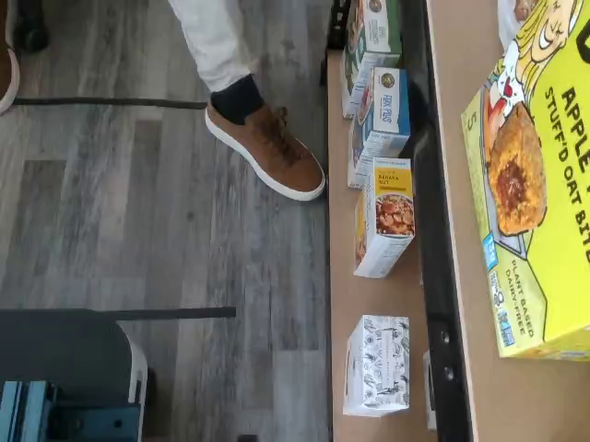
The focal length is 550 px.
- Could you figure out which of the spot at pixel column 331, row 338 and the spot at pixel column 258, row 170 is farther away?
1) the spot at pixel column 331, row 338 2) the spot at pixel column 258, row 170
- 2
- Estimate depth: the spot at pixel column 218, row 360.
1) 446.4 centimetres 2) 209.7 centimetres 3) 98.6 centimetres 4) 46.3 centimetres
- 3
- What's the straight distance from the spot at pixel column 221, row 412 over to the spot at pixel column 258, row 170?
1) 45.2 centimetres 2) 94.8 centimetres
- 1
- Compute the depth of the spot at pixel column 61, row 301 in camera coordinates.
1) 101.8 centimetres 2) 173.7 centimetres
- 1
